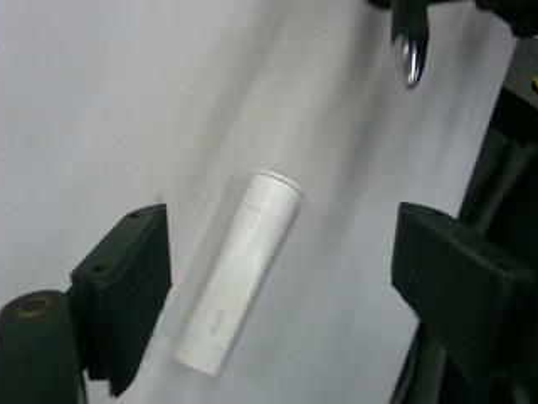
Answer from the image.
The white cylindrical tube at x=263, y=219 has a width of 2.0 cm.
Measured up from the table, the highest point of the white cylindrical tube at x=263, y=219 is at 2.6 cm.
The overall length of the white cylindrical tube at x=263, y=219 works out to 8.7 cm.
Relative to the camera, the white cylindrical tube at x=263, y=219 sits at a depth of 15.8 cm.
